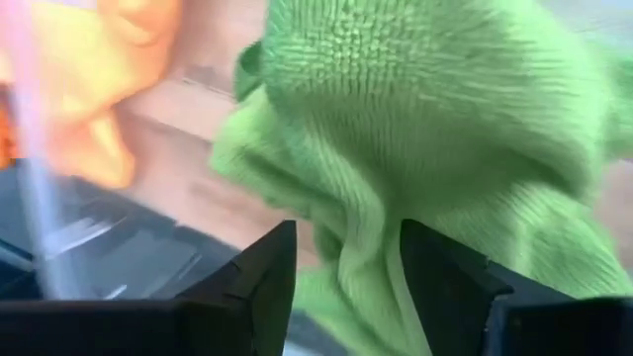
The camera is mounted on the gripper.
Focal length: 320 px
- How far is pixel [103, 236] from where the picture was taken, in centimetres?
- ~32.5 centimetres
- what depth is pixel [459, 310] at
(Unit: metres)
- ~0.069 metres
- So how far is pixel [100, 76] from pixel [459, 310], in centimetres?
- ~28.6 centimetres
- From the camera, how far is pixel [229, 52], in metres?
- ~0.230 metres
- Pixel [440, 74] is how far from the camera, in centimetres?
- ~8.7 centimetres
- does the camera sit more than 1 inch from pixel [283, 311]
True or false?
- true
